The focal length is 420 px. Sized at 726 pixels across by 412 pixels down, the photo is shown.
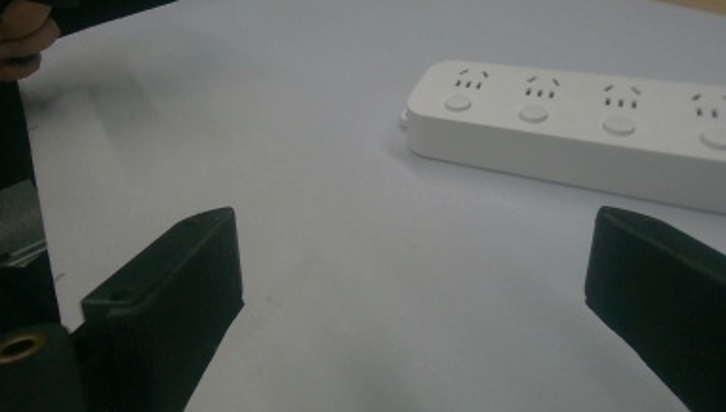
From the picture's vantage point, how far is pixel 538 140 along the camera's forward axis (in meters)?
0.21

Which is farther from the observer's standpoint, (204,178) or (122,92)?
(122,92)

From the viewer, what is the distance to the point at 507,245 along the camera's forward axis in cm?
20.1

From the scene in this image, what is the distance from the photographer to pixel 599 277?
0.296 ft

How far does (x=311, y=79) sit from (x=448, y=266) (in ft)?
0.71

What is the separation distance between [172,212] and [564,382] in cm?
22.1

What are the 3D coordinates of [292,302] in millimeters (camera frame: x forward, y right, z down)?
(194, -33, 45)

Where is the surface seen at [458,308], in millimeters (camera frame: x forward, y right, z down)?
(181, 42, 45)

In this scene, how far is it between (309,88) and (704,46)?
0.987 feet

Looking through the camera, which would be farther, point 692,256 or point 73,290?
point 73,290

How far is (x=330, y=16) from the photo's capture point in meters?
0.44

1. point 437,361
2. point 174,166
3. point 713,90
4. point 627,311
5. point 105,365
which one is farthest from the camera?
point 174,166

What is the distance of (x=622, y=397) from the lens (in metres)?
0.15

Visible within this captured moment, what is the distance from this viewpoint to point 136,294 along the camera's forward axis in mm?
62

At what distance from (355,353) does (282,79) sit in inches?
9.99

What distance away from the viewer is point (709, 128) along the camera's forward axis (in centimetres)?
19.2

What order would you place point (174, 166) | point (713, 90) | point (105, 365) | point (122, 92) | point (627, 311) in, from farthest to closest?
point (122, 92)
point (174, 166)
point (713, 90)
point (627, 311)
point (105, 365)

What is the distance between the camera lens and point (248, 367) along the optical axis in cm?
17.5

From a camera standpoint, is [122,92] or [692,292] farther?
[122,92]

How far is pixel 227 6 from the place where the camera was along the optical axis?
49.9 cm

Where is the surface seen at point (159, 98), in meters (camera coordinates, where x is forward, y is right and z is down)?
(0.353, -0.174, -0.092)

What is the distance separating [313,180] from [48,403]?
0.21m

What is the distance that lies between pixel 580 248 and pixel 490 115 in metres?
0.08
